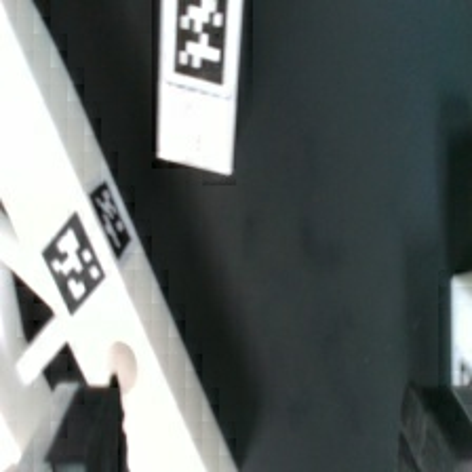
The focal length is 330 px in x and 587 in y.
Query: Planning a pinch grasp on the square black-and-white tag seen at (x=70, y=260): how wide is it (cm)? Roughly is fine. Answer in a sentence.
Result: That'd be about 2 cm.
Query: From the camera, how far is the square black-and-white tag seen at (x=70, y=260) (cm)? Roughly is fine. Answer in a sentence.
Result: It's about 14 cm away.
